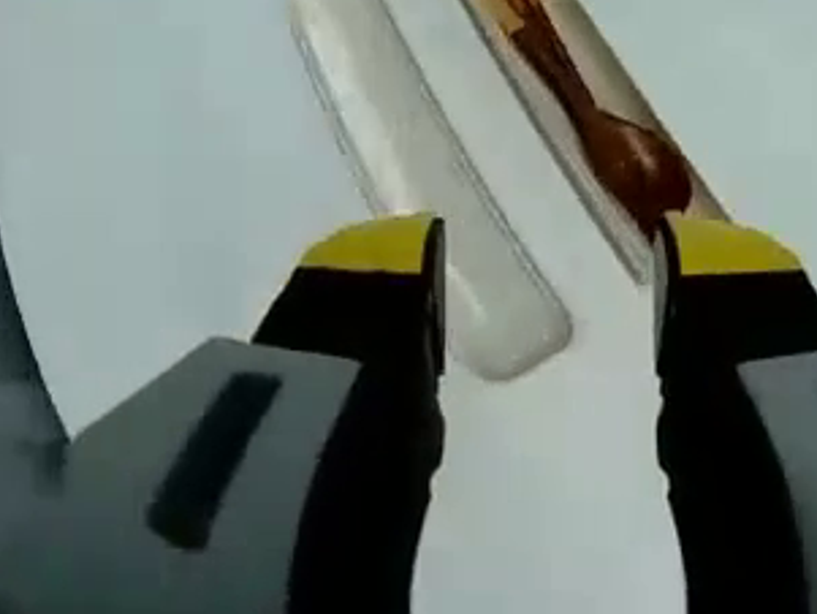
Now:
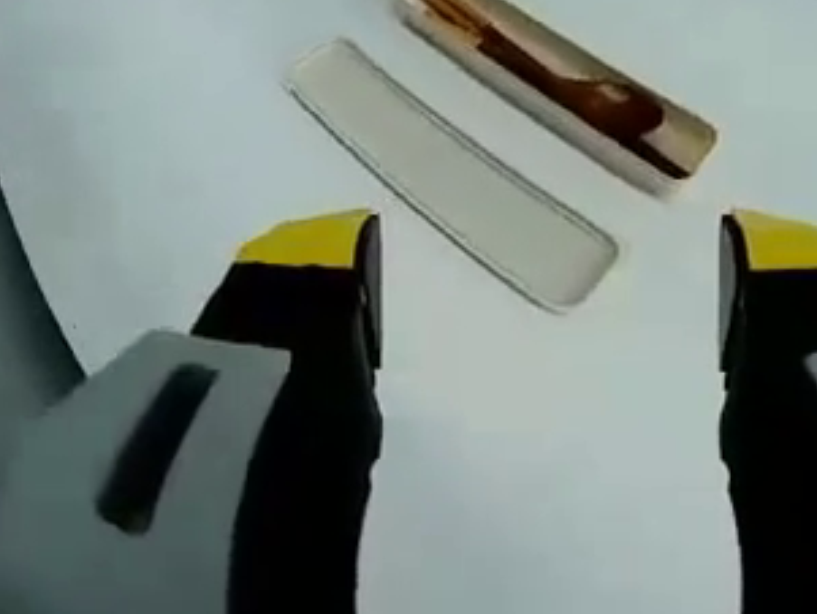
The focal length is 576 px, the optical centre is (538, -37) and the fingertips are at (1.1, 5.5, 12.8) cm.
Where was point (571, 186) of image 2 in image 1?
[550, 240]
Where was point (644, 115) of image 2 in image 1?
[669, 190]
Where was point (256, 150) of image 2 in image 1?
[232, 79]
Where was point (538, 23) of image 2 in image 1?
[592, 26]
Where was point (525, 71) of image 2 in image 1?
[557, 84]
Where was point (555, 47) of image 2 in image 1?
[602, 64]
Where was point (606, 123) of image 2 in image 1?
[622, 188]
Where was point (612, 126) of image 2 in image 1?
[627, 192]
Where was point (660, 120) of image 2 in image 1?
[686, 203]
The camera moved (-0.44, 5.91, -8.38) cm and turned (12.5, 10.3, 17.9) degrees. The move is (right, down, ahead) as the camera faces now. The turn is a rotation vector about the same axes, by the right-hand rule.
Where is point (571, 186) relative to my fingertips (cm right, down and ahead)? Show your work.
In image 1: (550, 240)
Lens distortion: significant, but it mostly cancels in the depth
Without the rotation = (550, 240) rotated by (-12.5, -10.3, -17.9) degrees = (560, 410)
Shift in y = 410 - 186 = 224 px
Pixels from centre = 410 - (-37) = 447 px
Depth = (focal length * move down - pixels from centre * move ahead) / shift = (576 * 5.91 - 447 * (-8.38)) / 224 = (3404.16 - (-3745.86)) / 224 = 7150.02 / 224 = 31.9 cm
Right of the camera: about 1.9 cm
Down from the camera: about 13.0 cm
Offset = (right, down, depth) - fingertips = (1.9, 13.0, 31.9) - (1.1, 5.5, 12.8) = (0.8, 7.5, 19.1) cm
Between the fingers? no
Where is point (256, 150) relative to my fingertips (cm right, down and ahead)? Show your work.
In image 1: (232, 79)
Lens distortion: significant, but it mostly cancels in the depth
Without the rotation = (232, 79) rotated by (-12.5, -10.3, -17.9) degrees = (132, 372)
Shift in y = 372 - 150 = 222 px
Pixels from centre = 372 - (-37) = 409 px
Depth = (focal length * move down - pixels from centre * move ahead) / shift = (576 * 5.91 - 409 * (-8.38)) / 222 = (3404.16 - (-3427.42)) / 222 = 6831.58 / 222 = 30.8 cm
Right of the camera: about -17.3 cm
Down from the camera: about 11.5 cm
Offset = (right, down, depth) - fingertips = (-17.3, 11.5, 30.8) - (1.1, 5.5, 12.8) = (-18.4, 6.0, 18.0) cm
Between the fingers? no
